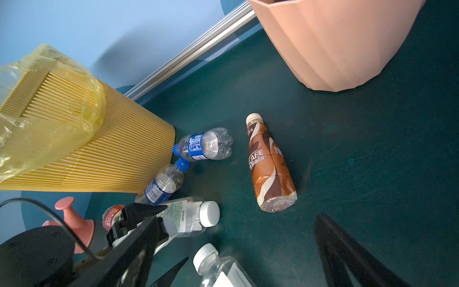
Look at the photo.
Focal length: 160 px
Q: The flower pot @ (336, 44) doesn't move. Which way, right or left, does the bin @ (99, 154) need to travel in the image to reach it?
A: right
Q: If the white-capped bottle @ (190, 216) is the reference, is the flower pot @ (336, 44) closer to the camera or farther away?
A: closer
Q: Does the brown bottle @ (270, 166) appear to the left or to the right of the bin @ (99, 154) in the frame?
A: right
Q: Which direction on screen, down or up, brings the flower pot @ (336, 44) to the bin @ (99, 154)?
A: down
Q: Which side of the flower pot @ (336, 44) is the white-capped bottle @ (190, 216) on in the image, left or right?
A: left
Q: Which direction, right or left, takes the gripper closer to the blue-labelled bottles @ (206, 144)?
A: left
